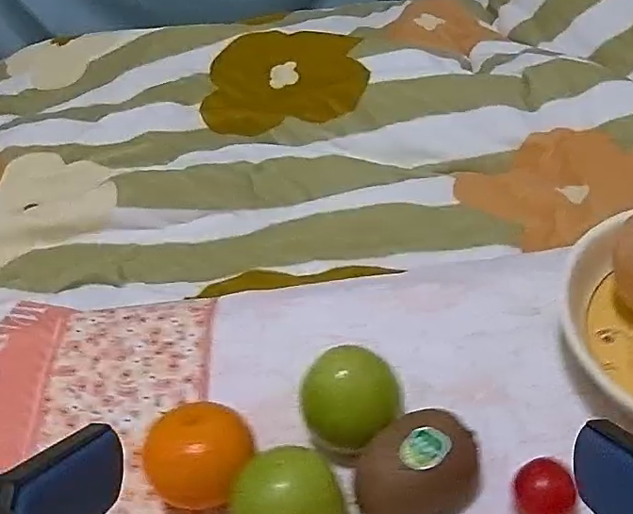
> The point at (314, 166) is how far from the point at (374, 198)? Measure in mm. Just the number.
108
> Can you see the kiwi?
Yes
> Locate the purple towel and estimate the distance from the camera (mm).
No purple towel visible
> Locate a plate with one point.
(587, 360)
